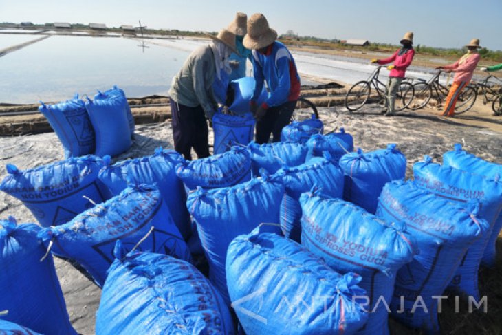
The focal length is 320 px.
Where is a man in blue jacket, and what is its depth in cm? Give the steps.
Pixel: (275, 78)
Endpoints: (263, 15), (279, 140)
Size in pixels = √((279 - 263)² + (140 - 15)²) = 126 px
True size ≈ 140.9 cm
Distance from the camera = focal length · true size / size in pixels = 320 · 140.9 / 126 = 357.8 cm
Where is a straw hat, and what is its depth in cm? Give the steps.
Pixel: (258, 33)
Endpoints: (257, 49), (260, 14)
Size in pixels = √((260 - 257)² + (49 - 14)²) = 35 px
True size ≈ 36.6 cm
Distance from the camera = focal length · true size / size in pixels = 320 · 36.6 / 35 = 334.6 cm
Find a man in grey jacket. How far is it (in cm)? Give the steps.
Pixel: (199, 94)
Endpoints: (181, 153), (220, 31)
Size in pixels = √((220 - 181)² + (153 - 31)²) = 128 px
True size ≈ 142.4 cm
Distance from the camera = focal length · true size / size in pixels = 320 · 142.4 / 128 = 356.0 cm
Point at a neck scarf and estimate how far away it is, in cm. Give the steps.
Pixel: (221, 58)
Endpoints: (216, 40), (221, 78)
Size in pixels = √((221 - 216)² + (78 - 40)²) = 38 px
True size ≈ 40.4 cm
Distance from the camera = focal length · true size / size in pixels = 320 · 40.4 / 38 = 340.2 cm
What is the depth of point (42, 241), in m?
1.907
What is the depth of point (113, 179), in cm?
242.8
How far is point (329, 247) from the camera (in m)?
1.919
